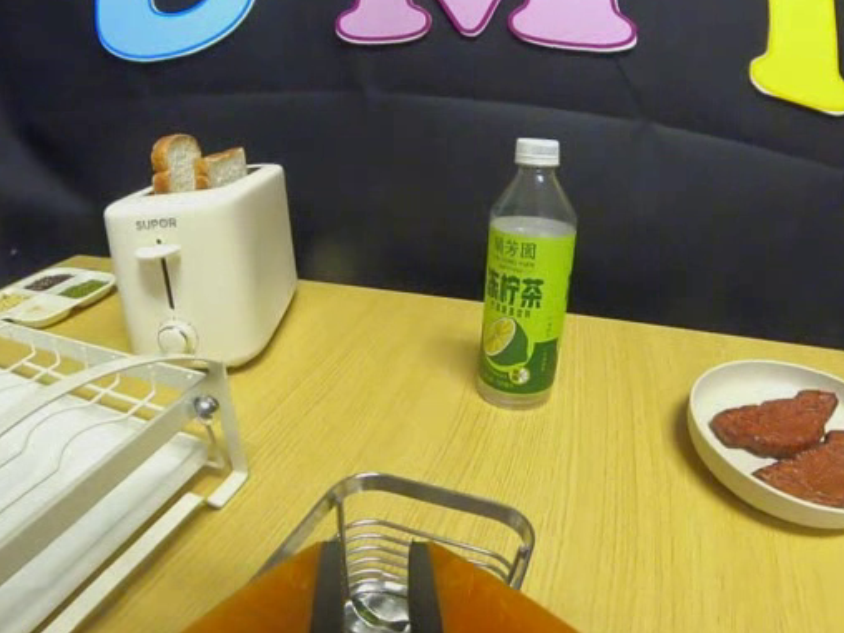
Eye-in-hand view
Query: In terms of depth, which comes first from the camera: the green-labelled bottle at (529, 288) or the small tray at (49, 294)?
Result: the green-labelled bottle
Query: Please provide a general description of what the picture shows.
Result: The picture shows a wooden-looking table holding a toaster with bread in it, a labelled bottle, a bowl of meat-like pieces, a divided dish, a white rack and a metal wire basket, with orange gripper fingers in the foreground and colourful letters on a dark backdrop.
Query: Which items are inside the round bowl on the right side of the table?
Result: Two reddish-brown, meat-like pieces
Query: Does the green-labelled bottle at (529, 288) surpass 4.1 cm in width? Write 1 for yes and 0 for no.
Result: 1
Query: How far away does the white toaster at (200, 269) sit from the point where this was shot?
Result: 39.3 cm
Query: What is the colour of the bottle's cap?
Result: White
